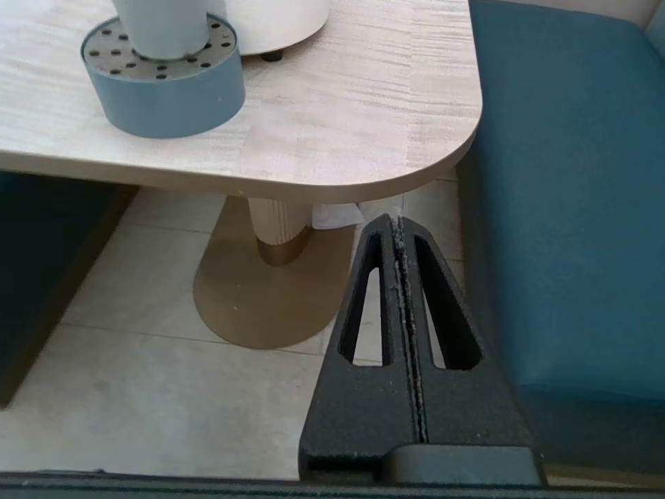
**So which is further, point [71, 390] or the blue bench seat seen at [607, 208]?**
point [71, 390]

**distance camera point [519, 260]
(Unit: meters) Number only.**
0.676

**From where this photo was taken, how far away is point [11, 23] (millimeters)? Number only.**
492

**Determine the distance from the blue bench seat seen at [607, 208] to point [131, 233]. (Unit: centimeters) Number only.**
113.6

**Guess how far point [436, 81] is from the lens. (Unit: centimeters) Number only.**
42.8

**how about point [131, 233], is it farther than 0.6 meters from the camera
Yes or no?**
Yes

